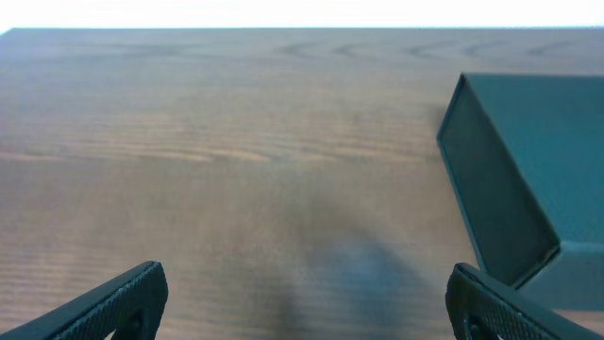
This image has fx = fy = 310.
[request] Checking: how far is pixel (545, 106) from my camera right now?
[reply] 24.1 centimetres
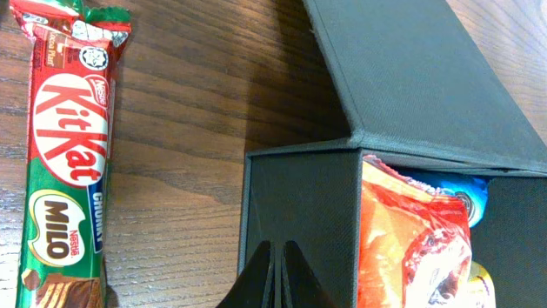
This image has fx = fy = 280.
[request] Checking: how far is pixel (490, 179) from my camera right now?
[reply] 21.4 centimetres
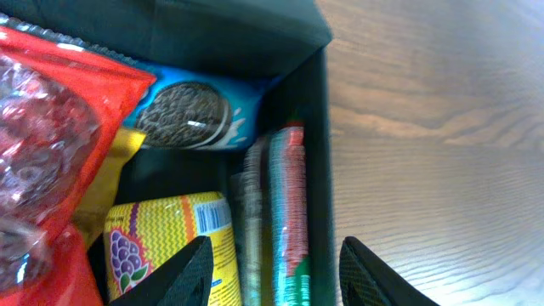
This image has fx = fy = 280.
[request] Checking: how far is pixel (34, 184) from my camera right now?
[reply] 8.8 centimetres
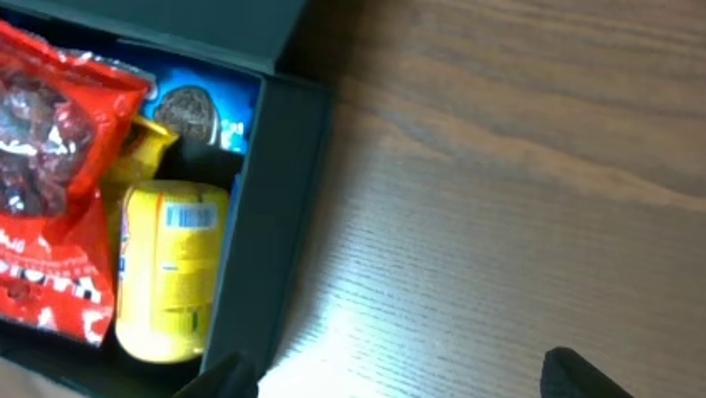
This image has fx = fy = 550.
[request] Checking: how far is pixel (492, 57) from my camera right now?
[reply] 27.8 centimetres
